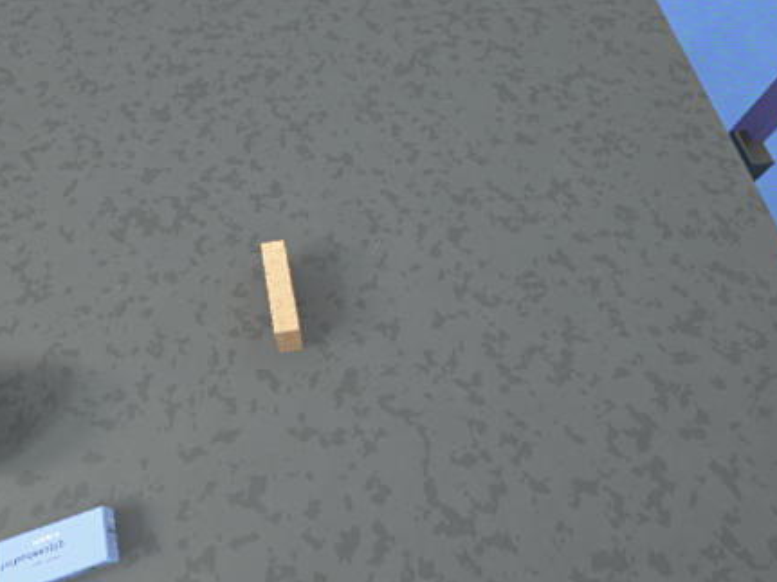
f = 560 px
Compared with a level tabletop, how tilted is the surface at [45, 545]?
Around 0°
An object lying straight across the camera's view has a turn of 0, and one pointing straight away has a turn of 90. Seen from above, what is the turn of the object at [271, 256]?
Around 76°
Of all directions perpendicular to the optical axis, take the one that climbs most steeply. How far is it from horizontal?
Around 26°
